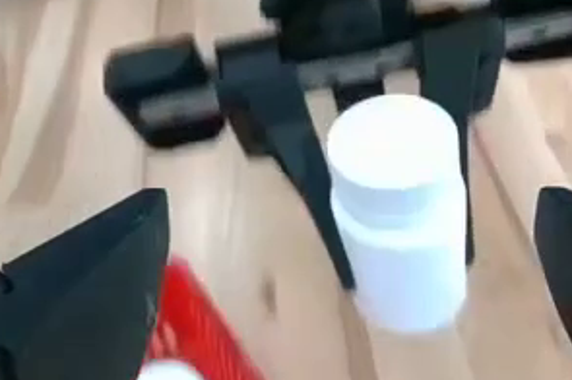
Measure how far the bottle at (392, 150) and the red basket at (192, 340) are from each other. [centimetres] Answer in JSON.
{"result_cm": 18.5}
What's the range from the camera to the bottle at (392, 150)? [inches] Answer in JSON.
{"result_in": 6.5}
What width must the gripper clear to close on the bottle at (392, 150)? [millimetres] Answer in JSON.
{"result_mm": 36}
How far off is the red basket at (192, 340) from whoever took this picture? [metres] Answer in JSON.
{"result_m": 0.301}
